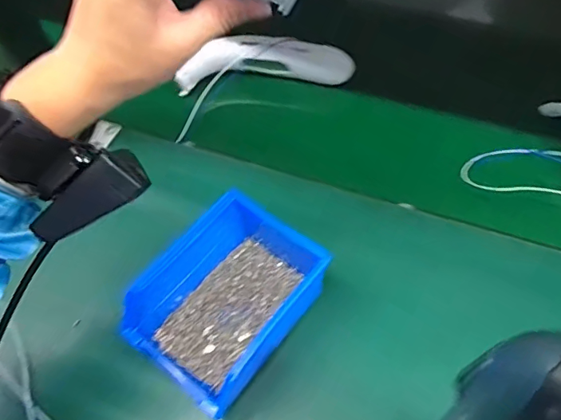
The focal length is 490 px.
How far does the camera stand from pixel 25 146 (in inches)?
10.83

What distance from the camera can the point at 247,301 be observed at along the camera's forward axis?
0.42 meters

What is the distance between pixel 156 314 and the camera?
402mm

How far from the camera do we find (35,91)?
0.27 metres

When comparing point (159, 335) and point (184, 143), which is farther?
point (184, 143)

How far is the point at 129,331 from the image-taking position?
1.272 feet

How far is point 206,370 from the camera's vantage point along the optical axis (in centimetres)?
39.5

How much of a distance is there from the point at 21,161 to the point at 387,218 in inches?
12.31

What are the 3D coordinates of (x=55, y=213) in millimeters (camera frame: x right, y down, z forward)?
(-136, 2, 307)

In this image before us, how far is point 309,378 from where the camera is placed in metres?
0.39

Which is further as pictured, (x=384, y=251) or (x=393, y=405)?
(x=384, y=251)

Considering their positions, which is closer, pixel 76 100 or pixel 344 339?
pixel 76 100

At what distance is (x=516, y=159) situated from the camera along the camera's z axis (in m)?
0.47

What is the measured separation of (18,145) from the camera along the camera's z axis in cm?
27.3

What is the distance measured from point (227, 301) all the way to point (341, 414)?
130 millimetres

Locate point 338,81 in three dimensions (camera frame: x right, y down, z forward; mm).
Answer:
(66, -144, 540)

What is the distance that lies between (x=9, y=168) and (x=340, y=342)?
26.9cm

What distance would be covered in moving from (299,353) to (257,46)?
1.072 ft

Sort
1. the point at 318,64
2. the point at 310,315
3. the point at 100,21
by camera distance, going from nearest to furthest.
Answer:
the point at 100,21, the point at 310,315, the point at 318,64

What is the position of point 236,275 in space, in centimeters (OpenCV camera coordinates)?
(-3.8, 5.7, 43.1)

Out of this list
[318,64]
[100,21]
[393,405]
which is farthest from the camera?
[318,64]

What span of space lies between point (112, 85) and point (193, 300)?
0.699 ft

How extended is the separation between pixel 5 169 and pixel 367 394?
0.29 metres
